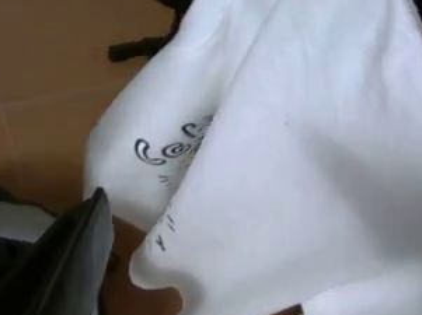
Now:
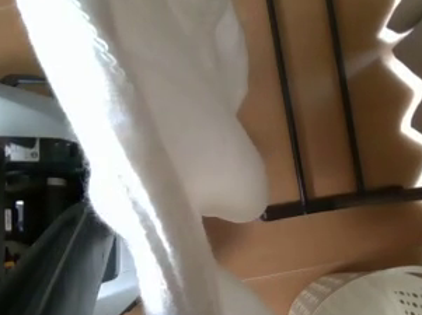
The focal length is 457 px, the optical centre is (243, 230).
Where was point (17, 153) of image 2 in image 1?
out of view
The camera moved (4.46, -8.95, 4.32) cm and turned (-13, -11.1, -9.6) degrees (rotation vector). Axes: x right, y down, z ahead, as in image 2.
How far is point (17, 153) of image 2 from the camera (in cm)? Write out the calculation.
Match in image 1: out of view, so can't triangulate
Depth by eye ≈ 92.0 cm
